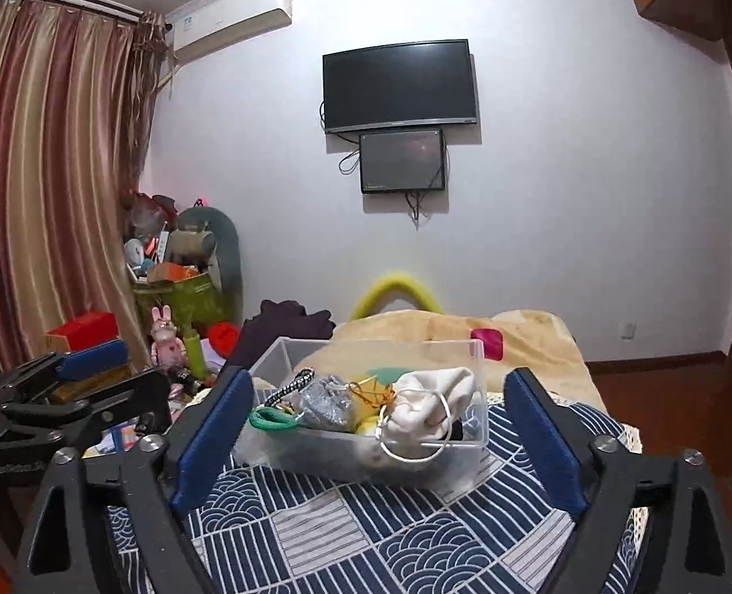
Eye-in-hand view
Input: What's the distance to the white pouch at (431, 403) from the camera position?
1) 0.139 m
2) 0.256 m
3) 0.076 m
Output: 2) 0.256 m
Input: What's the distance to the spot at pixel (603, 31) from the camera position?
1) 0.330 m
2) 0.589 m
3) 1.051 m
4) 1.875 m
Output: 3) 1.051 m
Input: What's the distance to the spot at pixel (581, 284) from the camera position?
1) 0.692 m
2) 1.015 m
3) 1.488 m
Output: 3) 1.488 m
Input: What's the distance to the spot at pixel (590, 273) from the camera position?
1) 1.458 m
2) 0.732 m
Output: 1) 1.458 m
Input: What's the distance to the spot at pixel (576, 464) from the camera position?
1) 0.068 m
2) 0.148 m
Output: 1) 0.068 m
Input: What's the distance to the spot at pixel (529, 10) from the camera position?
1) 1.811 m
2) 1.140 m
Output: 2) 1.140 m
